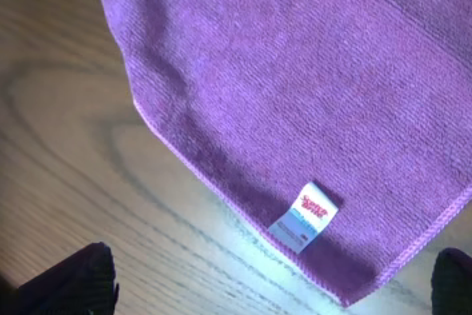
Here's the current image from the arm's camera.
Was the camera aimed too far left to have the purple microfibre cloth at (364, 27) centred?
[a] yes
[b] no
[a]
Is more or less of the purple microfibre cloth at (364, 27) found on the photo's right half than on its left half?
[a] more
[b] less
[a]
